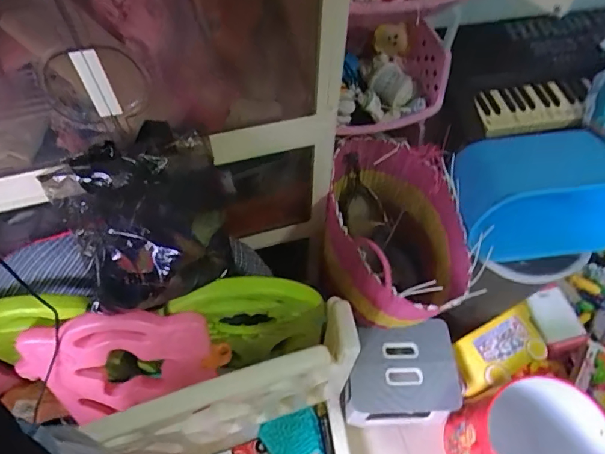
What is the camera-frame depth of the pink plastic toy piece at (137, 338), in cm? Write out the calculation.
Opposite edges: (16, 372), (206, 321)
Physical size across the view ≈ 40.5 cm
Size in the image = √((206 - 16)² + (372 - 321)²) = 197 px
Focal length ≈ 440 px
Distance from the camera = focal length · physical size / size in the image = 440 · 40.5 / 197 = 90.5 cm
